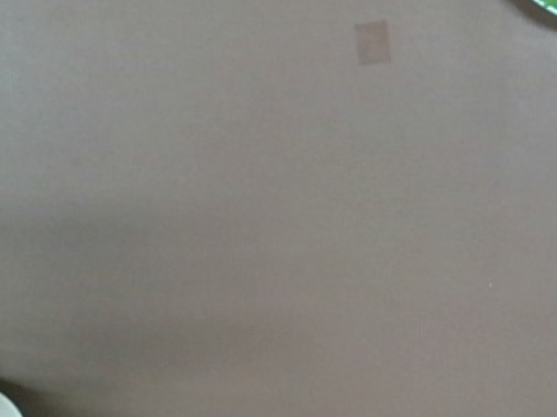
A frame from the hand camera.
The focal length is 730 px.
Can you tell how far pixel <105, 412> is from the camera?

~58.4 centimeters.

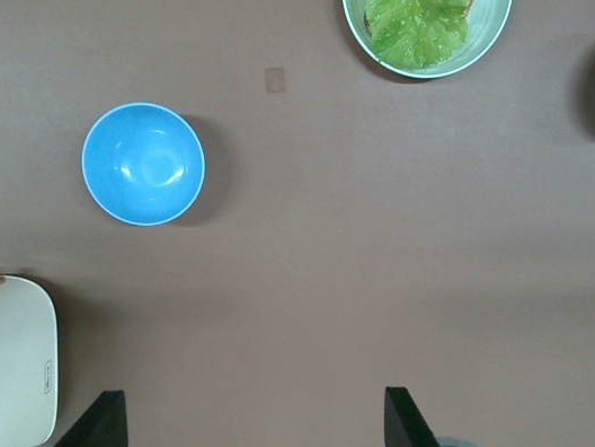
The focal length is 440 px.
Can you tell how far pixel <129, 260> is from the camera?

~54.7 centimeters.

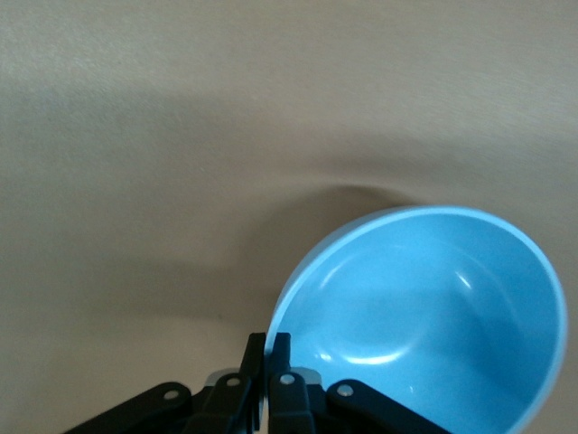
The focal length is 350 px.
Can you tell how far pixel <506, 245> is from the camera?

~15.7 centimeters.

